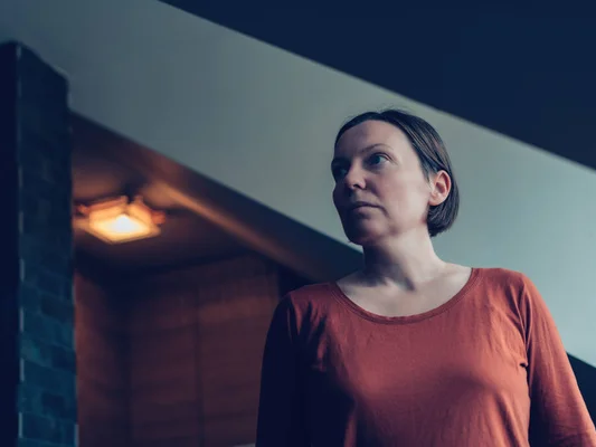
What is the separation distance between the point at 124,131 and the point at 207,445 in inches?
101

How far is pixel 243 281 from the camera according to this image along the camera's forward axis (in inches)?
218

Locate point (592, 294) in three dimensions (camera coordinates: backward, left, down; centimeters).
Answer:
(-261, -85, 21)

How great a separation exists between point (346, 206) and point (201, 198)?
8.90 ft

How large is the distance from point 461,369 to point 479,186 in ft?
6.50

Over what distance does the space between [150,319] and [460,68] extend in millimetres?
3847

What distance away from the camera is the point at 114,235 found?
4.86 metres

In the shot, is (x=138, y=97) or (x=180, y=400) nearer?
(x=138, y=97)

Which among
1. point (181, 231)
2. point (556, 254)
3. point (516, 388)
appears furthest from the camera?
point (181, 231)

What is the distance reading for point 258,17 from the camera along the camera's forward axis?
2457mm

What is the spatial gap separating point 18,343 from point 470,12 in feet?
5.60

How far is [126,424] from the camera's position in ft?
18.3

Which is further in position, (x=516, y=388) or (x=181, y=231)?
(x=181, y=231)

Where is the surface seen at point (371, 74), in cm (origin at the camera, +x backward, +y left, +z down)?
(-273, -22, -45)

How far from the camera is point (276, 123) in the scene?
3.20 meters

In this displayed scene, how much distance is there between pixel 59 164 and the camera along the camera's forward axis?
3339mm

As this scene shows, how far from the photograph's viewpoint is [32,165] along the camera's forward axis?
315 cm

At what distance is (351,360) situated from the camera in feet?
3.09

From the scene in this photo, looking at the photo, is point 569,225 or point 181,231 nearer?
point 569,225

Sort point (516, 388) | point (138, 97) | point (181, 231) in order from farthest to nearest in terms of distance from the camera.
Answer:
point (181, 231) → point (138, 97) → point (516, 388)

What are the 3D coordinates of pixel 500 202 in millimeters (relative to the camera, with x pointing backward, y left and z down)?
(-2811, -631, -65)

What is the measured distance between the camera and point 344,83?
122 inches

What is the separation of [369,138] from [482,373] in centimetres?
30
